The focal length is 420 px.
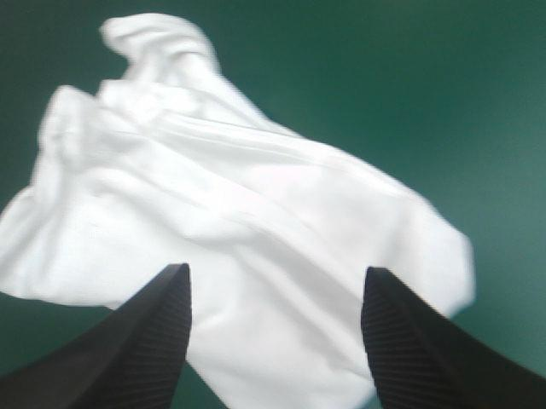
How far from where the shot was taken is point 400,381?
0.300ft

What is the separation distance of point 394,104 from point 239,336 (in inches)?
6.71

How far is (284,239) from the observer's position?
25.3 centimetres

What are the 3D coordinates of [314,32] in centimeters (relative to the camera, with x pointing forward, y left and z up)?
(28.9, -2.9, 10.4)

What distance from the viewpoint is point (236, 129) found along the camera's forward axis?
0.911 feet

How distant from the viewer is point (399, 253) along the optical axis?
23.9cm

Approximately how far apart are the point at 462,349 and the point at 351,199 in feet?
0.586

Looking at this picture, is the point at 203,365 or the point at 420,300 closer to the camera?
the point at 420,300

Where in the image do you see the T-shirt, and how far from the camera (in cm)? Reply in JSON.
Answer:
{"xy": [256, 213], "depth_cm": 26.2}

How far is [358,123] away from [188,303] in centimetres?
18.0

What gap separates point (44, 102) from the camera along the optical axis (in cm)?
39.2

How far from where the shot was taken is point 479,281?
0.223 metres

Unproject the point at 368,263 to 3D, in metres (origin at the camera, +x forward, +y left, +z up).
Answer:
(0.244, -0.056, -0.046)

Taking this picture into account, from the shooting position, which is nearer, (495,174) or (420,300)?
(420,300)

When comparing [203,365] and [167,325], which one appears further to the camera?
[203,365]

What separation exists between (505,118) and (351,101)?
0.087 metres

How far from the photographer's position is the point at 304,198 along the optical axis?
0.265 m

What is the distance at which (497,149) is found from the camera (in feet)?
0.755
